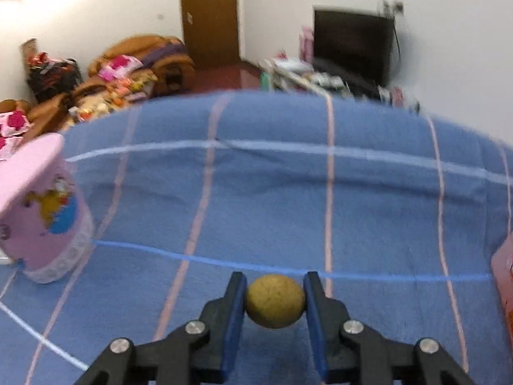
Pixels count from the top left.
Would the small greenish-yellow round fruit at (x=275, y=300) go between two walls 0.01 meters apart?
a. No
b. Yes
a
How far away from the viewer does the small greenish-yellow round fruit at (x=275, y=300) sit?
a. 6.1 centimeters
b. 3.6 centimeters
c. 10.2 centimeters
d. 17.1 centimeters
c
